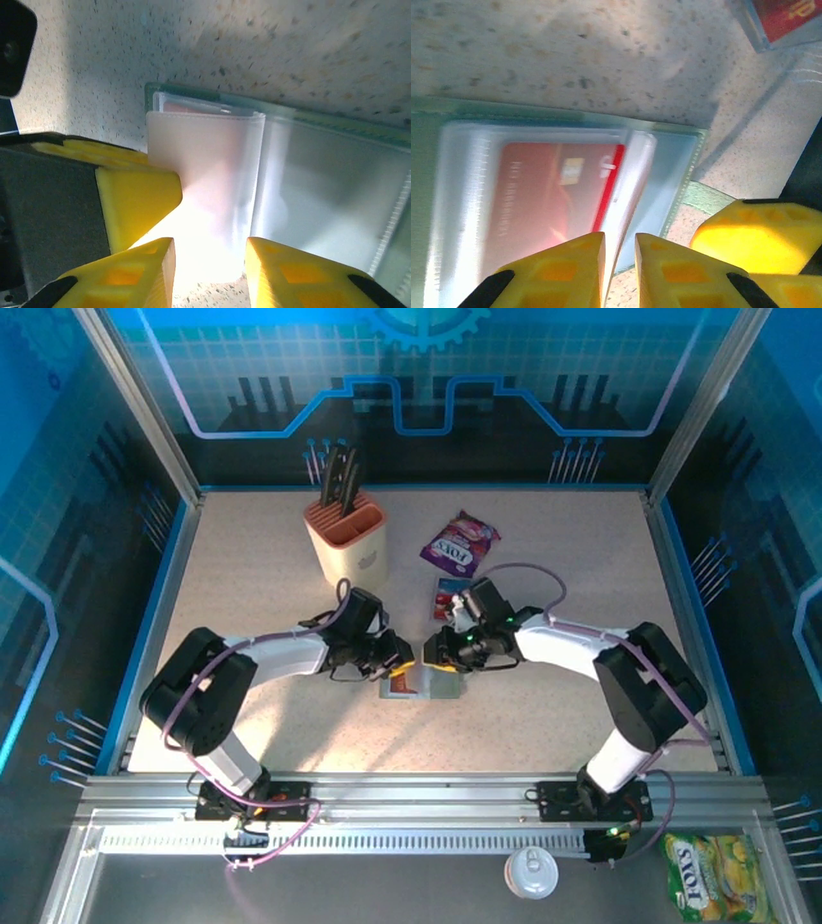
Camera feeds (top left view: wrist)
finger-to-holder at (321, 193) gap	5.1 cm.
